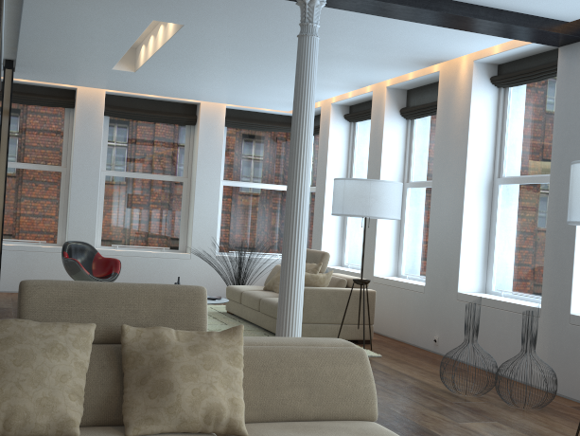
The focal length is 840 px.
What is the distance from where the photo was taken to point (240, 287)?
35.3 feet

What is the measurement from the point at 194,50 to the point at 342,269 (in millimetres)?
3799

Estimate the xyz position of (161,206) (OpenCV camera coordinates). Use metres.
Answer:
(-1.99, -0.18, 13.15)

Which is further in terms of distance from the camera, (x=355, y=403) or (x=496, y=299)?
(x=496, y=299)

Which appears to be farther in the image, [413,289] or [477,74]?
[413,289]

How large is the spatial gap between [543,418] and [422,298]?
3.29m

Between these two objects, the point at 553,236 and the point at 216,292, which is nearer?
the point at 553,236

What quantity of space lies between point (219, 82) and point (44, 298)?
25.3 ft

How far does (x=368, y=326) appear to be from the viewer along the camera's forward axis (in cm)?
903

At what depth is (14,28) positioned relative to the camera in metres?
8.86

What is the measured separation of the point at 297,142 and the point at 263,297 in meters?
4.00

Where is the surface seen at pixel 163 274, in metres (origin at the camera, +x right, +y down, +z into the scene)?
(-1.92, 0.86, 12.85)

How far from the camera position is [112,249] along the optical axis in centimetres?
1269

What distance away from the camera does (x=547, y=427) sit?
5525mm

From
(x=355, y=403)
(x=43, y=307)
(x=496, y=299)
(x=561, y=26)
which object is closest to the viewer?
(x=43, y=307)

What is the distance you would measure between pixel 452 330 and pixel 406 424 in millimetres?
3112

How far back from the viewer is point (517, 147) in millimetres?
8171

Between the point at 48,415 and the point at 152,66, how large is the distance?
24.4ft

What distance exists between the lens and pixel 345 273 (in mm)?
11107

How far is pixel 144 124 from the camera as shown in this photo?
13.1 metres

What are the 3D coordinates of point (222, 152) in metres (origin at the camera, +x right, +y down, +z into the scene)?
(-1.04, -1.02, 13.11)

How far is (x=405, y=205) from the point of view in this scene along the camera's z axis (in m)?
10.3

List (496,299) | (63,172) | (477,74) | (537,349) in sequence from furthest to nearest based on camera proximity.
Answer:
1. (63,172)
2. (477,74)
3. (496,299)
4. (537,349)
